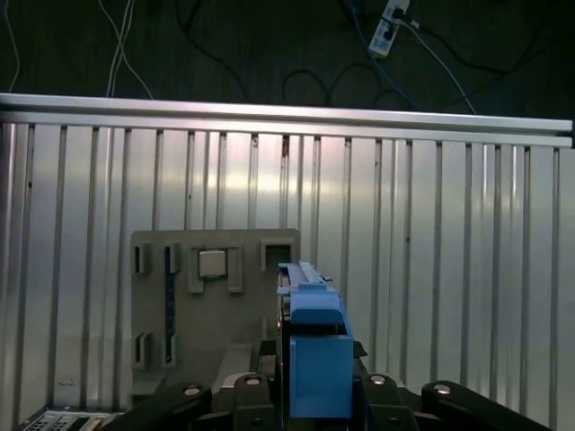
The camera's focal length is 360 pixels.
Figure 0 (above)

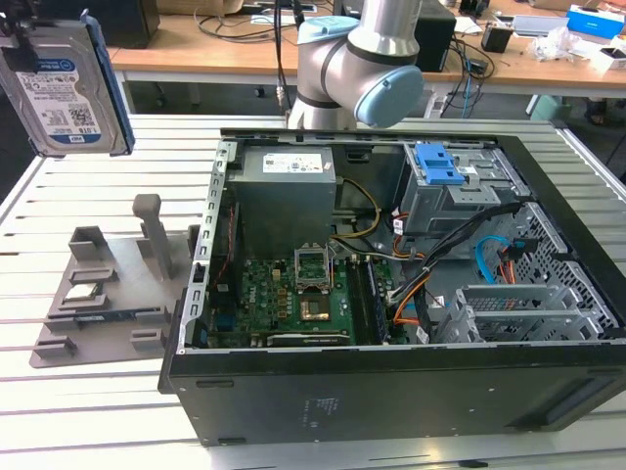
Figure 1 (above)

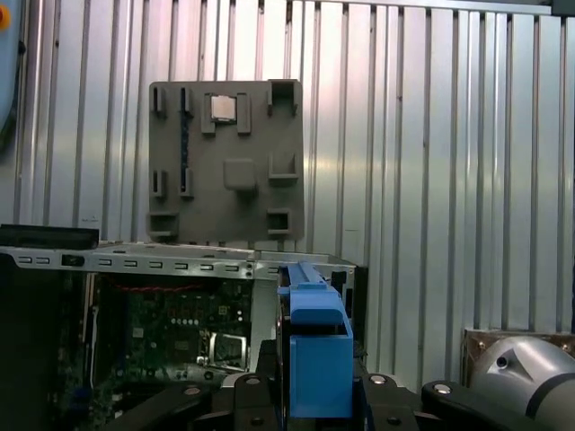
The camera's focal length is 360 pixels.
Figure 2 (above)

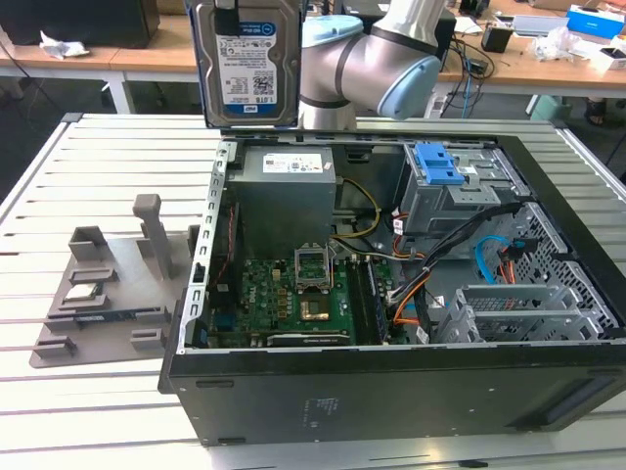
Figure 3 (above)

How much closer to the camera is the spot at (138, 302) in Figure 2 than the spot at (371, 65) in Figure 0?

84.6 cm

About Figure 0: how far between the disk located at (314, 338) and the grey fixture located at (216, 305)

34.1 cm

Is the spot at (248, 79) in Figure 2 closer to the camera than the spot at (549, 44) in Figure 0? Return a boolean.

true

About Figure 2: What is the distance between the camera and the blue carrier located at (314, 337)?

12.0 cm

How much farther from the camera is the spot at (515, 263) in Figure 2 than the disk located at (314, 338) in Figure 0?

38.4 cm

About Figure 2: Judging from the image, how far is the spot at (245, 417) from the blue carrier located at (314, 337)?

3.8 cm

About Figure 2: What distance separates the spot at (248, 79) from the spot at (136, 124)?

16.7 cm

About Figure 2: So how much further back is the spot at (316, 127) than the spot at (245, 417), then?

40.9 cm

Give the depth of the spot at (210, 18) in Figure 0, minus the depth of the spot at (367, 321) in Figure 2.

79.2 cm

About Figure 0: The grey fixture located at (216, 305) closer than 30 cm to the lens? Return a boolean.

false

